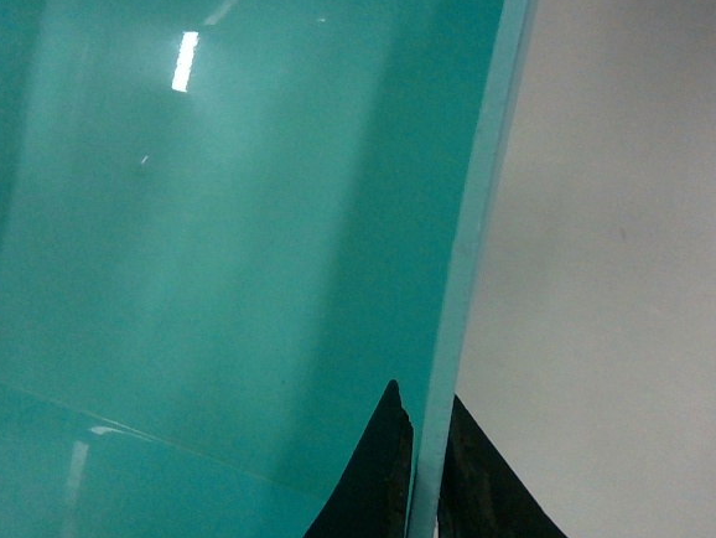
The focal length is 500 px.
From point 5,388, how far is point 416,450? Use centimeters.
~21.5cm
depth check: point 416,450 vs point 5,388, which is farther
point 5,388
Measured from the camera, is point 169,308 farther than point 680,337? Return a boolean.
false
